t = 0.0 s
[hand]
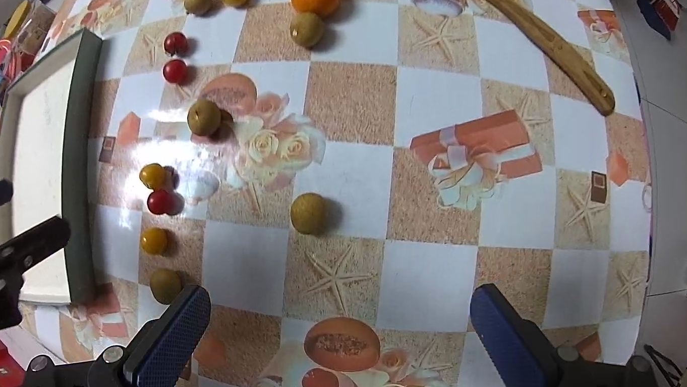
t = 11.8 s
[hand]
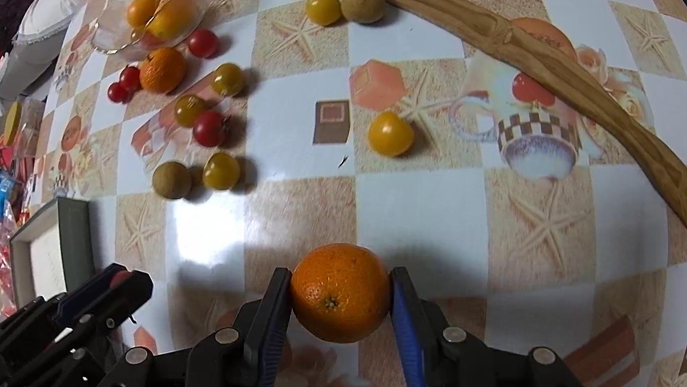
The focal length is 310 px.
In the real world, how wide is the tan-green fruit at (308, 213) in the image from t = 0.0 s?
around 1.0 inches

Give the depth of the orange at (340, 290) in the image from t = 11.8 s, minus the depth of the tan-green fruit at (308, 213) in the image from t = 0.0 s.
-3.6 inches

